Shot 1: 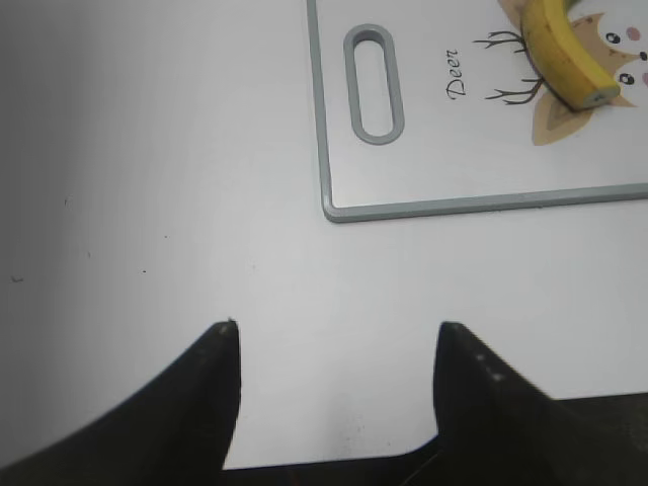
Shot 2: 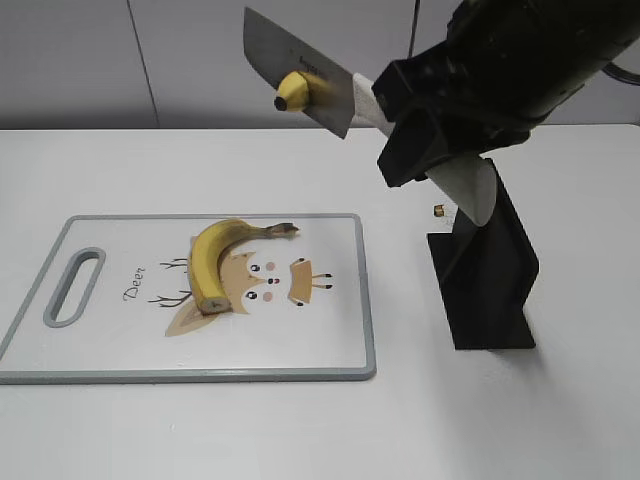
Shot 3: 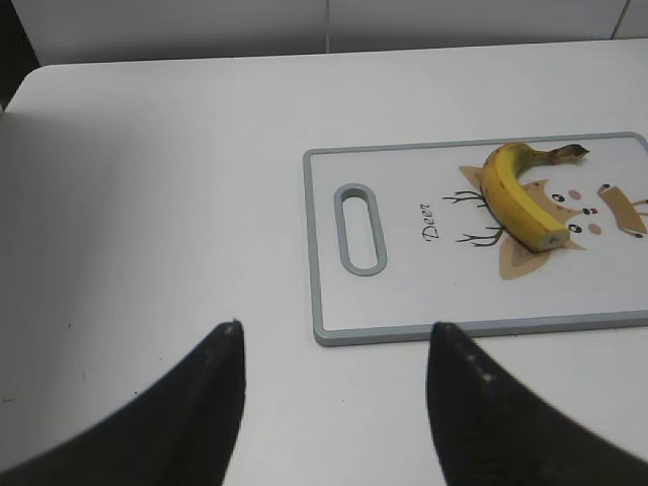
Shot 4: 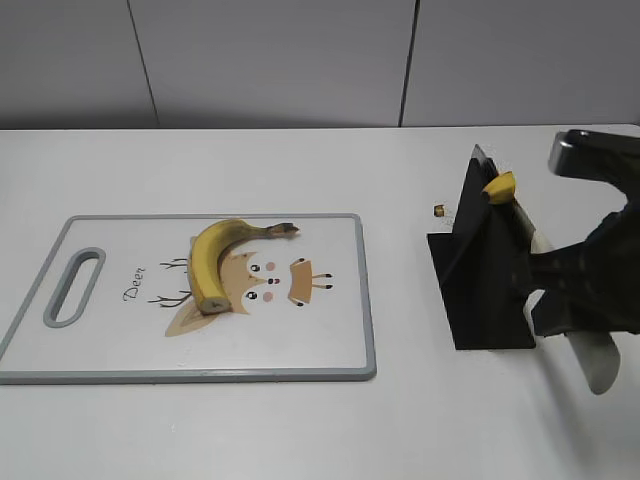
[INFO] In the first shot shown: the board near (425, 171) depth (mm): 372
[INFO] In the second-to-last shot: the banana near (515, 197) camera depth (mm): 441
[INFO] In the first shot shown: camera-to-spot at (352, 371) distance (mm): 331
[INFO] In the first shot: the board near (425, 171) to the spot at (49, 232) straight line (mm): 285
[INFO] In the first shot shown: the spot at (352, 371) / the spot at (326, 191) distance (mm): 129
